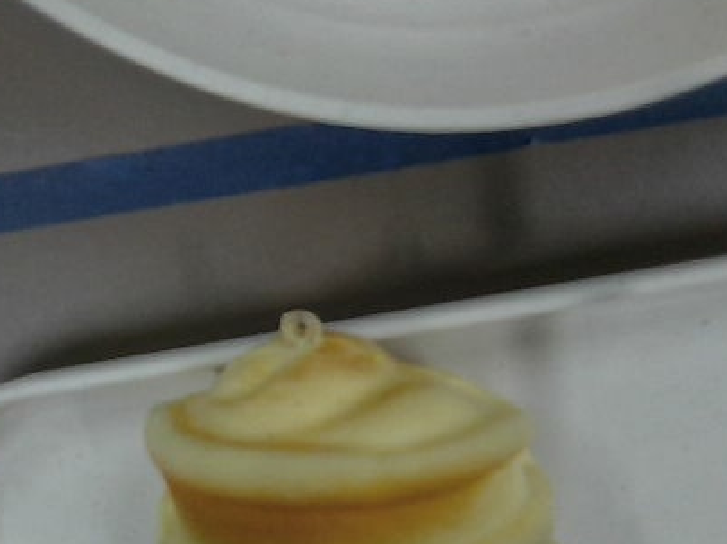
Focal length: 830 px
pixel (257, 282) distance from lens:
6 in
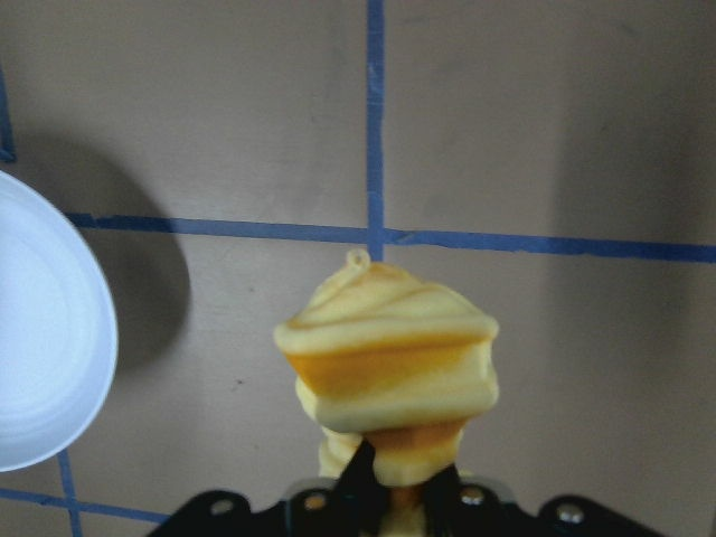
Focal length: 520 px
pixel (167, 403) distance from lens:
15 in
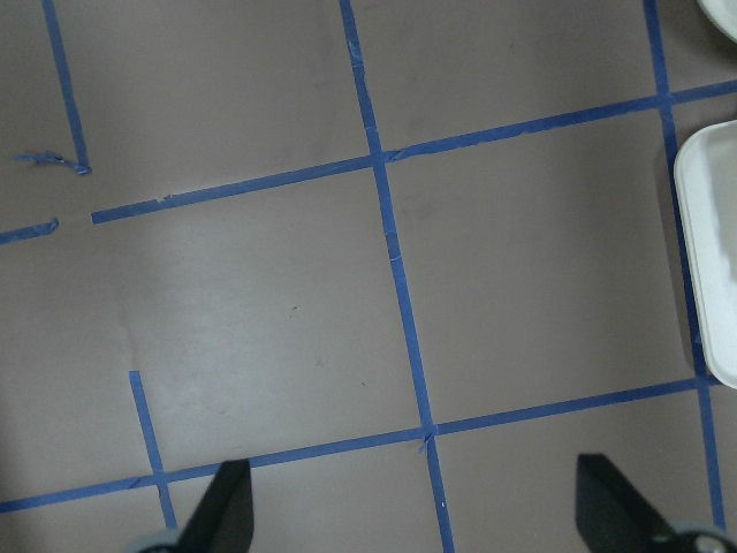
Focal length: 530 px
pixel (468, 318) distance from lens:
18 in
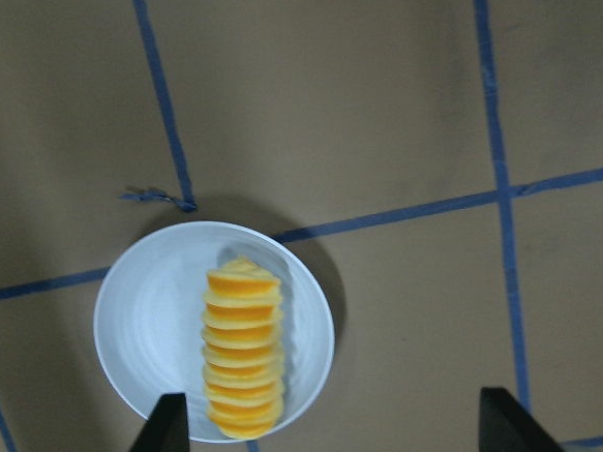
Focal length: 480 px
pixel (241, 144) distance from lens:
15 in
